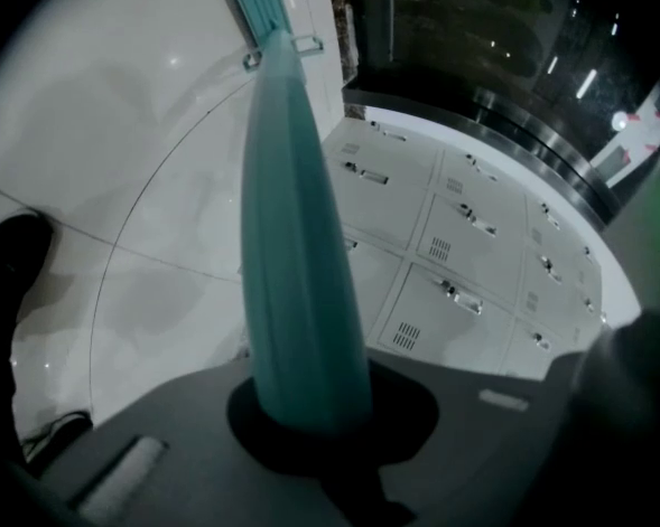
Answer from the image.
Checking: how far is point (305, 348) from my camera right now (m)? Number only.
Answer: 0.060
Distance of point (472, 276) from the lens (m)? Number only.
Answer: 0.436
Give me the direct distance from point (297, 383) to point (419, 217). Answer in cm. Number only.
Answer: 57.7
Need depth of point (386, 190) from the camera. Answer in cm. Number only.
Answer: 54.6
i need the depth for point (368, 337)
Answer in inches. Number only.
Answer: 17.2
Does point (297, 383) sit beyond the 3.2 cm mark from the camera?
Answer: yes
